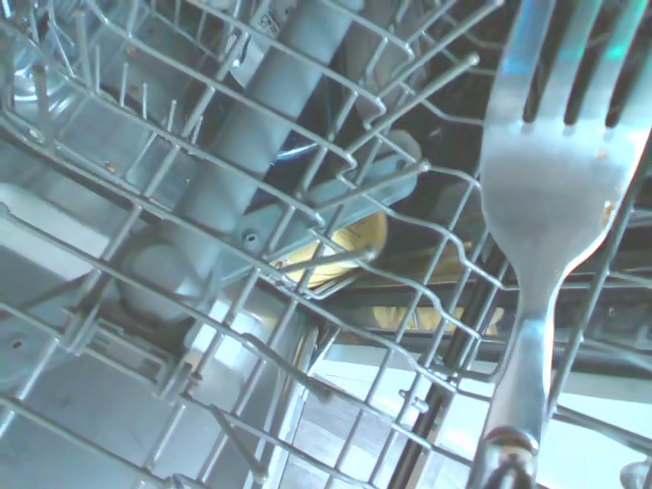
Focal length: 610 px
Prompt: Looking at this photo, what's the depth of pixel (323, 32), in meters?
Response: Approximately 0.302 m.

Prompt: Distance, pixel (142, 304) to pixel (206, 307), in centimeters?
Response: Approximately 3.1 cm.

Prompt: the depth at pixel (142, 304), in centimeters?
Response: Approximately 27.7 cm.

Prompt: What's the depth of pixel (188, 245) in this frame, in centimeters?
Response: Approximately 28.2 cm.

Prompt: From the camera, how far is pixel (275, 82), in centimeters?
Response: Approximately 29.5 cm.

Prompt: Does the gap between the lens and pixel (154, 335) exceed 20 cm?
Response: Yes.

